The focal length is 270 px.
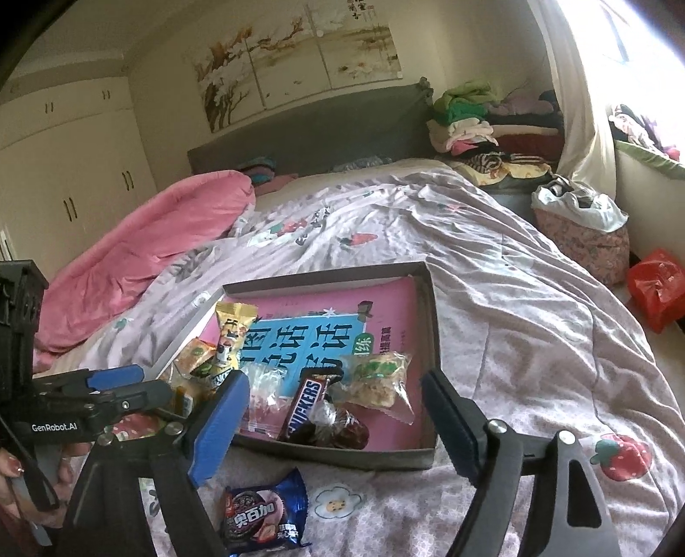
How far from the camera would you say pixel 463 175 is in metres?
1.29

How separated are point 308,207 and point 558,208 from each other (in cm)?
110.1

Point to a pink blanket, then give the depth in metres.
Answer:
(137, 254), 0.612 metres

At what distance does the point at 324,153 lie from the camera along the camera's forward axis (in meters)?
1.93

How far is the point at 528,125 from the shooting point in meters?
1.12

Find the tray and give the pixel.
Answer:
[432, 327]

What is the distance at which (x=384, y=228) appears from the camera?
539 mm

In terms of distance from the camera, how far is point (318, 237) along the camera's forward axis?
0.53 metres

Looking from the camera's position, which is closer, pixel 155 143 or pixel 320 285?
pixel 320 285

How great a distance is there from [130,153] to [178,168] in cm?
66.0

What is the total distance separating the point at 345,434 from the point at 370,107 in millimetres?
2132

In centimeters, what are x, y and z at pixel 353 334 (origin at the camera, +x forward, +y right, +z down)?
(26.8, 1.2, 5.7)

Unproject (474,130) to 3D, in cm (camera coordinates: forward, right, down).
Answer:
(125.8, 77.5, -89.4)

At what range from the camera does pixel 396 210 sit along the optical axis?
623mm

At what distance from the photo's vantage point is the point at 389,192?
763 mm

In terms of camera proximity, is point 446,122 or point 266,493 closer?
point 266,493

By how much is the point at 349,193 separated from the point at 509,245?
1.874 ft

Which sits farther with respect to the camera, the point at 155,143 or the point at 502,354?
the point at 155,143

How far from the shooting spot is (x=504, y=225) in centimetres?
40.1
